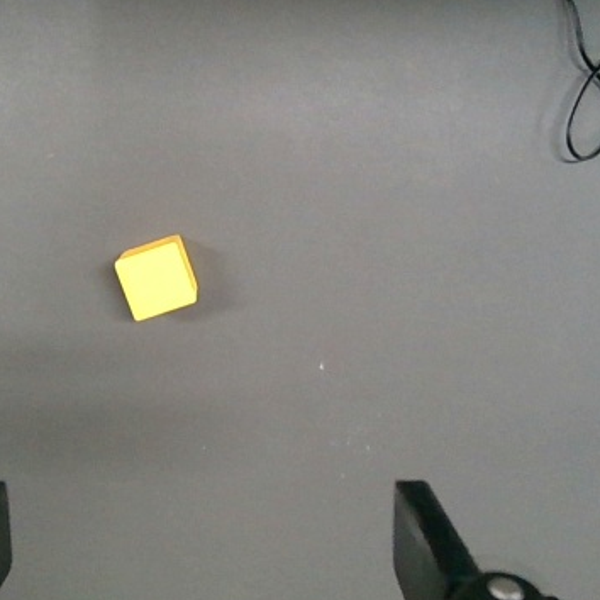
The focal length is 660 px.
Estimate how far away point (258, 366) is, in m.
0.57
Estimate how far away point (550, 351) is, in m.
0.57
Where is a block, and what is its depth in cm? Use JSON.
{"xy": [156, 277], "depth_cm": 50.1}
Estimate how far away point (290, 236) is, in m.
0.55
